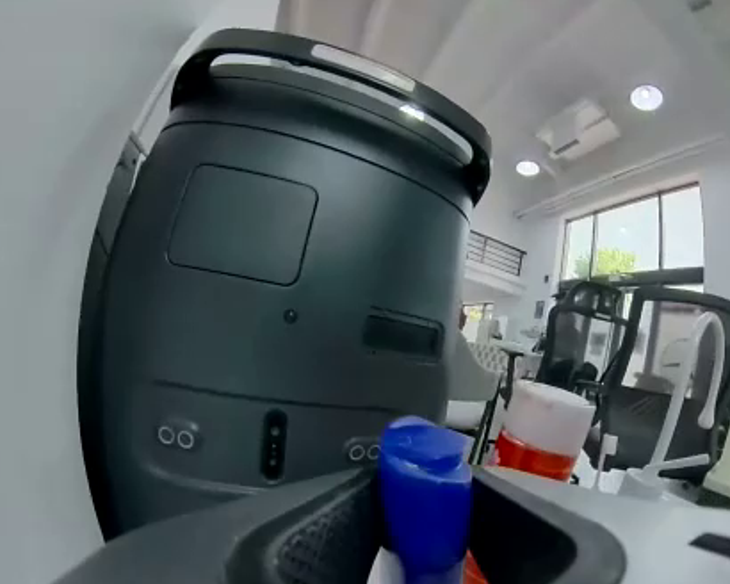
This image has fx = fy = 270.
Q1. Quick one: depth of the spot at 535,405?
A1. 13.1 centimeters

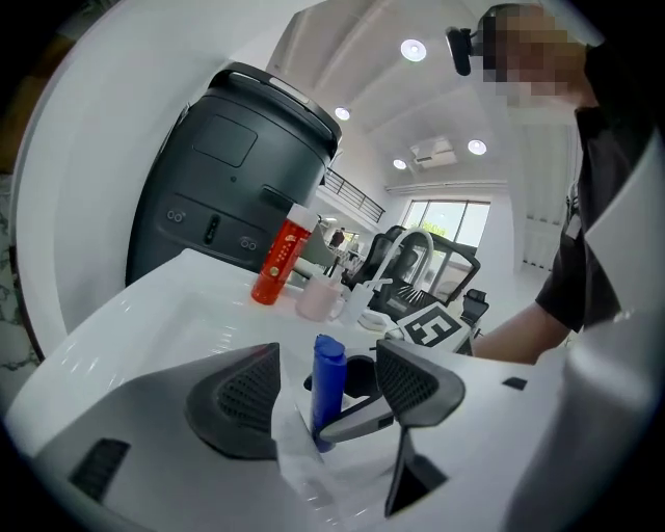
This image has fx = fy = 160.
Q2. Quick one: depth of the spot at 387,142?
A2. 438.9 centimeters

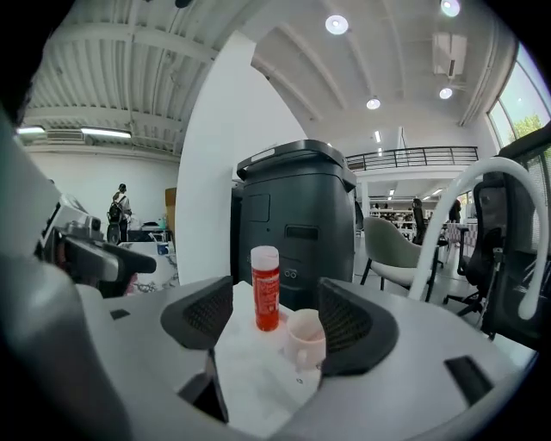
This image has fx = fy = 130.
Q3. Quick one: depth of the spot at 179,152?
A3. 274.5 centimeters

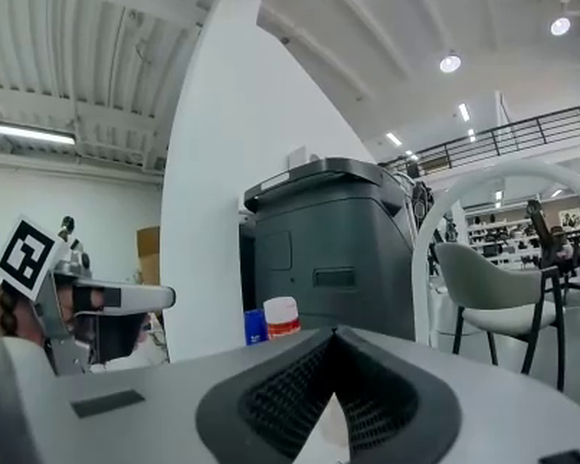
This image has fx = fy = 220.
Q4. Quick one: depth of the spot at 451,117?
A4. 392.2 centimeters

